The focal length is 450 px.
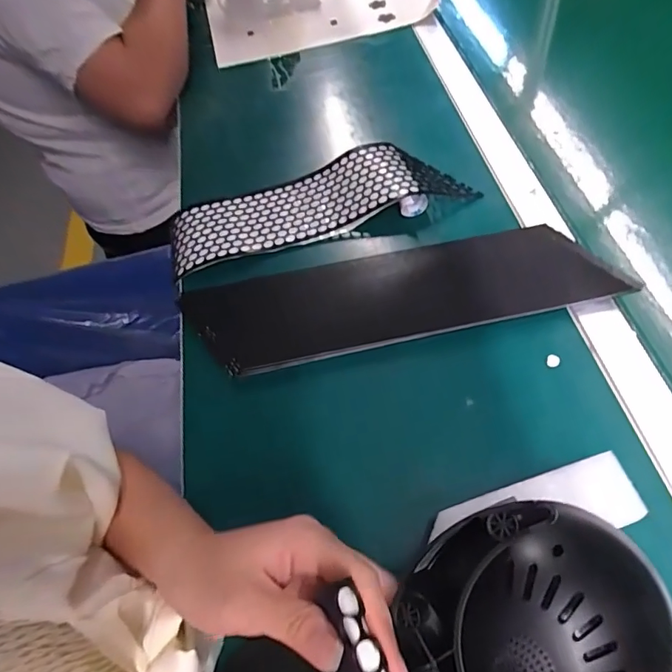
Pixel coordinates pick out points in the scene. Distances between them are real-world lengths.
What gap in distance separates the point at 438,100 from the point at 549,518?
0.560 m

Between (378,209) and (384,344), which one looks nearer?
(384,344)

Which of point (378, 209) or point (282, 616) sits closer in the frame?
point (282, 616)

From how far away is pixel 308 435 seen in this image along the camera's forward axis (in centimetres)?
39.3

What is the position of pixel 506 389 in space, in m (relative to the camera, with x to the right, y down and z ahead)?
(0.147, 0.046, 0.357)

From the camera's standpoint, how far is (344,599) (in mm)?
170

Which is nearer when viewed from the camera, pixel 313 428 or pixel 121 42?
pixel 313 428

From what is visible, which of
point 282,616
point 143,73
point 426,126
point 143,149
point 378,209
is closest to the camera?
point 282,616

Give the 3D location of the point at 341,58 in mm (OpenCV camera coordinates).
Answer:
(18, -384, 665)

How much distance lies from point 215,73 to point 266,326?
47.1 cm

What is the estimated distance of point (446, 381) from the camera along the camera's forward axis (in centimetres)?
37.2

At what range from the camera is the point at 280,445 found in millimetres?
394

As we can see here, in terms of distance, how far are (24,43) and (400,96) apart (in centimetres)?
44.7

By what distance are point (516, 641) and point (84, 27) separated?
2.400 feet

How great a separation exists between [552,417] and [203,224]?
40.0 cm

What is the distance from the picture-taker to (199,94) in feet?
2.403

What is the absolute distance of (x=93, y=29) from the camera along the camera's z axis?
601mm

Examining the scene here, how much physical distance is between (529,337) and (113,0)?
27.80 inches

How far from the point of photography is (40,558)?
235 millimetres

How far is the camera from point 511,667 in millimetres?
163

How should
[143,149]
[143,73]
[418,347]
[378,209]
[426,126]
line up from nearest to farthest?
[418,347] < [378,209] < [426,126] < [143,73] < [143,149]

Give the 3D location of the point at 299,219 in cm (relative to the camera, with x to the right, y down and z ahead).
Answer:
(-3.2, -12.0, 49.6)

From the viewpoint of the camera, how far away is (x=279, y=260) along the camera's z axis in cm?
46.9
